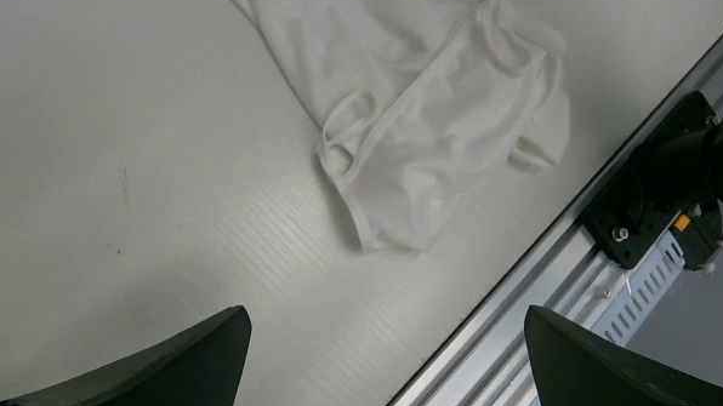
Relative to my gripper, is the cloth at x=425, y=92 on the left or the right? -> right
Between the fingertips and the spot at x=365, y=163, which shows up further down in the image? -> the fingertips
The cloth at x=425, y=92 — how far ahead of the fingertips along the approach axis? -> about 23.9 centimeters
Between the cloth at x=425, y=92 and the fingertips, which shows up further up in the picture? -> the cloth at x=425, y=92
